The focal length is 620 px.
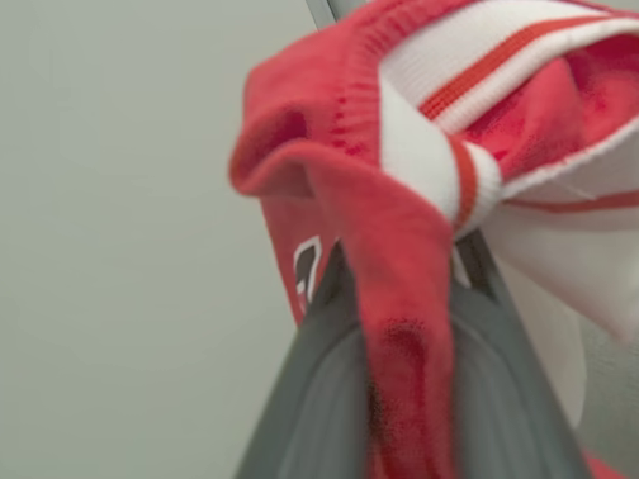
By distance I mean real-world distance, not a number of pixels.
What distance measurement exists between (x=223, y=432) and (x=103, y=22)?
0.394 meters

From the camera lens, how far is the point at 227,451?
0.648 metres

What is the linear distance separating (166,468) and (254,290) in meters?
0.175

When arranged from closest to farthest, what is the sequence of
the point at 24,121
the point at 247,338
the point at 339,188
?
the point at 339,188, the point at 24,121, the point at 247,338

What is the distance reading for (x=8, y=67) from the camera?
497 mm

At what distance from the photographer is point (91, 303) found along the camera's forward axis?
1.827ft

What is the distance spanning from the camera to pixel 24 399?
540 millimetres

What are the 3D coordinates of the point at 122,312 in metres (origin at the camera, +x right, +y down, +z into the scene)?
(-0.165, 0.060, 0.572)

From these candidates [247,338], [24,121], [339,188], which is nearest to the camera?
[339,188]

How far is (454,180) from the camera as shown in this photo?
83mm

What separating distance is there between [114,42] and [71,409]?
0.307 metres

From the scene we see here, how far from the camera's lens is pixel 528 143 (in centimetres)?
9.2

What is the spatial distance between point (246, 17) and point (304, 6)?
7.0 centimetres

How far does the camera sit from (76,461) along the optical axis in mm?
568

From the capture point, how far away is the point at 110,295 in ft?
1.855

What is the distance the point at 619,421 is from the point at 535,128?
0.469 m

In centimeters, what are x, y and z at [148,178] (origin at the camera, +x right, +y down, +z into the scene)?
(-14.6, -5.5, 56.9)

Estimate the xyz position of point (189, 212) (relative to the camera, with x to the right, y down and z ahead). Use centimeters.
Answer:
(-11.6, -2.6, 59.4)

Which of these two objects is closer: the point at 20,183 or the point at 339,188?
the point at 339,188

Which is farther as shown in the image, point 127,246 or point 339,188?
point 127,246

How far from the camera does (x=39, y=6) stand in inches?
19.74

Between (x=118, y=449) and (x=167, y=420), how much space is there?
46mm
